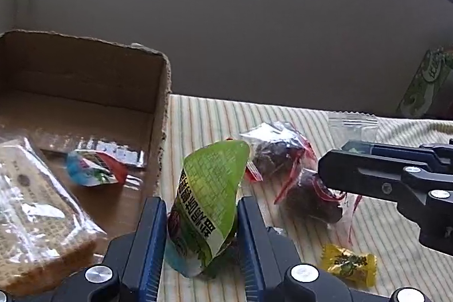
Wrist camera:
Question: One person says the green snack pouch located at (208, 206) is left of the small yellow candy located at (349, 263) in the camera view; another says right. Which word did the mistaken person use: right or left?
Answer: Right

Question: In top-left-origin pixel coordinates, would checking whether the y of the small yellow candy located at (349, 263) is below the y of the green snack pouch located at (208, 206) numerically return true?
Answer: No

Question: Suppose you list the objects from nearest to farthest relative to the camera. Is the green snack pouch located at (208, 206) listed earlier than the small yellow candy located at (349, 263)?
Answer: Yes

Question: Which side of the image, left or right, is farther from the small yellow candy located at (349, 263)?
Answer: Left

